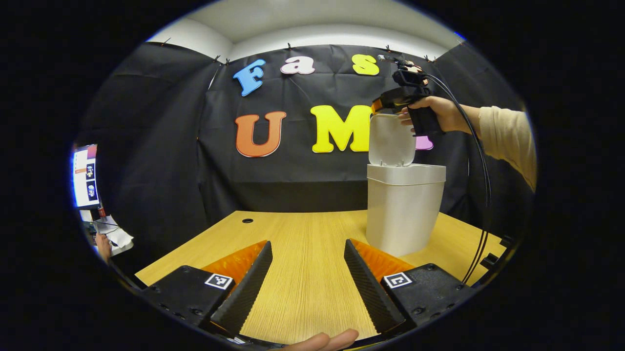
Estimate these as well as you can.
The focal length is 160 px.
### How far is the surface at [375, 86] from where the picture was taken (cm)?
75.0

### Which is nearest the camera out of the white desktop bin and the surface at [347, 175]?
white desktop bin

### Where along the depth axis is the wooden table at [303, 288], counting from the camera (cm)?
23.6

